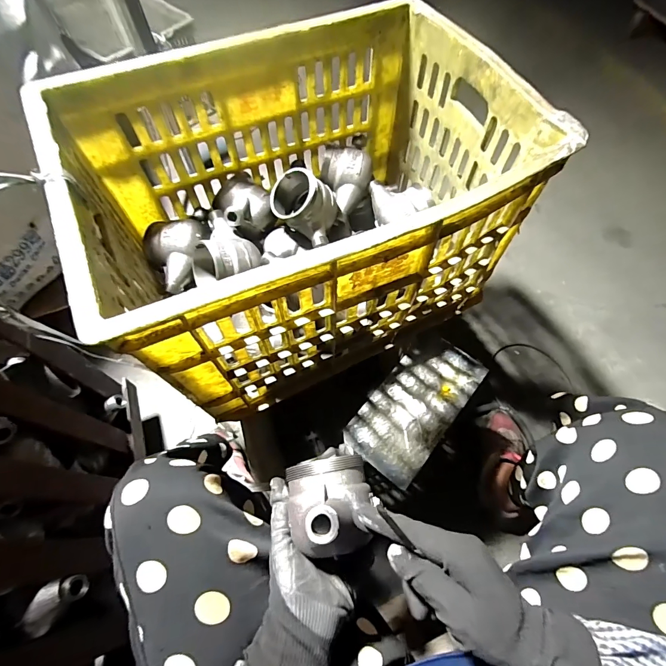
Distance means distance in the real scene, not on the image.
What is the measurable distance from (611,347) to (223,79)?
1.012 meters

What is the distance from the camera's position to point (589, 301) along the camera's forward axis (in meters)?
0.986

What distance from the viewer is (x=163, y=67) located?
452 mm

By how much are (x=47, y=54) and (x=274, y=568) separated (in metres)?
0.960

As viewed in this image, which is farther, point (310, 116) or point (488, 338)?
point (488, 338)

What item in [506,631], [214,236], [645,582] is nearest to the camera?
[506,631]

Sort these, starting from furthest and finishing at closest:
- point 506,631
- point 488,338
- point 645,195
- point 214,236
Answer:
point 645,195, point 488,338, point 214,236, point 506,631

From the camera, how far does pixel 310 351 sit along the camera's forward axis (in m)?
0.487

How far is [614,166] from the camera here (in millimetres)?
1328

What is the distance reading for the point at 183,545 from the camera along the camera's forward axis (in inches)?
12.44

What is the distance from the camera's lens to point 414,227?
1.052ft

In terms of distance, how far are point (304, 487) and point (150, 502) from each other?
137 millimetres

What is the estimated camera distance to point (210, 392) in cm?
45.8

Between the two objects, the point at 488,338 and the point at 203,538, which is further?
the point at 488,338

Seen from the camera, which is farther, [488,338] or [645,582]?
[488,338]

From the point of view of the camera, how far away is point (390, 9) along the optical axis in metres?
0.506

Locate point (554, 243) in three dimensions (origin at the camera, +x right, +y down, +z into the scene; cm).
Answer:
(67.9, -27.3, 110.0)

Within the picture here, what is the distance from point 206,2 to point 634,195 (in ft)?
7.404

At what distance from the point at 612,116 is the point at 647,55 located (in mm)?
561

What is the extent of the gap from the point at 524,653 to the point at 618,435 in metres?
0.249

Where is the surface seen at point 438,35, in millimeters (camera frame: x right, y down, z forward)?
(141, -396, 496)

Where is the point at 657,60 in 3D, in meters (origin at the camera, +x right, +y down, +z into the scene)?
(1.390, -1.163, 1.547)

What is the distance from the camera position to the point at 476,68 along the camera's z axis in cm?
46.3
